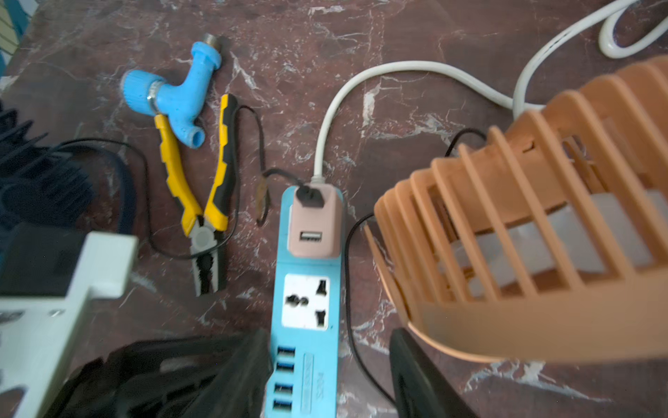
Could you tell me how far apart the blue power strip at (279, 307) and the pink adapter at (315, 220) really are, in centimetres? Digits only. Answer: 7.8
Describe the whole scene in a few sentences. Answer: Several household items and tools lie on a dark reddish-brown marbled surface with pale veins. A light blue strip with sockets and a white cord is near the middle, with a pale pink adapter and a black plug at its top end. Yellow-and-black pliers and a blue tap are to the left, and a peach-coloured slatted plastic object is on the right.
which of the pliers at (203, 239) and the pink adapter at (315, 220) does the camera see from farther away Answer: pliers
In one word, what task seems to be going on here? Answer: Unplugging or plugging can't be told apart from a single view, so: plugging.
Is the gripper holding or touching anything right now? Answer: The gripper doesn't appear to be holding anything.
